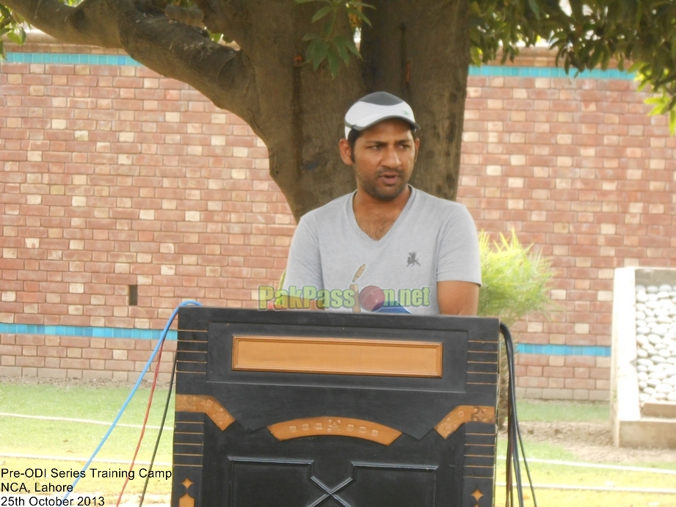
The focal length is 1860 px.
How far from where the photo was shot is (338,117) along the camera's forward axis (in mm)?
7605

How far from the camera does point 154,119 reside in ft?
66.5

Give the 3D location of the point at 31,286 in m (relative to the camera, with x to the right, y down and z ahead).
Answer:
(-3.38, 0.36, 20.52)

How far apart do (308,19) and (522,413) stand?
10909 mm

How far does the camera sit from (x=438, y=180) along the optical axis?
25.4ft

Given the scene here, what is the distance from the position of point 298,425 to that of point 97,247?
16.7m

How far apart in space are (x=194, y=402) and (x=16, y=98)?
16757 millimetres

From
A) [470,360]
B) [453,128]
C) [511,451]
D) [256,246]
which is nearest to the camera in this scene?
[470,360]

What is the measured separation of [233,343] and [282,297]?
2.73ft

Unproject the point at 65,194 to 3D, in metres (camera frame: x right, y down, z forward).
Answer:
(-3.00, -0.65, 20.45)

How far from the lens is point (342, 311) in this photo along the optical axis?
4.37m

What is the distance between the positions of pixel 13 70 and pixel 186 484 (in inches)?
662

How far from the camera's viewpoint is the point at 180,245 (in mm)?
20266

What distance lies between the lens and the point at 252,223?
20156 mm

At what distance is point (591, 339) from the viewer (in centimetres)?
1995

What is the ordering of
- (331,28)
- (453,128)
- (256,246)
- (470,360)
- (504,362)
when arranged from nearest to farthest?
(470,360), (331,28), (453,128), (504,362), (256,246)

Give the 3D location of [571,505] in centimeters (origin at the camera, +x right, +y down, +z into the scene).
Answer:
(136, 147, 1086)

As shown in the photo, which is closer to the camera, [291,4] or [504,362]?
[291,4]

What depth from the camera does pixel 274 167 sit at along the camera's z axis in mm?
7844

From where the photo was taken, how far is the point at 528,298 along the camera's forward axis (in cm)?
1470

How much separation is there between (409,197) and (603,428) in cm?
1149

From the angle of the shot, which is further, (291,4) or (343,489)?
(291,4)

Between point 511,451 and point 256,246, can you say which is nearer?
point 511,451
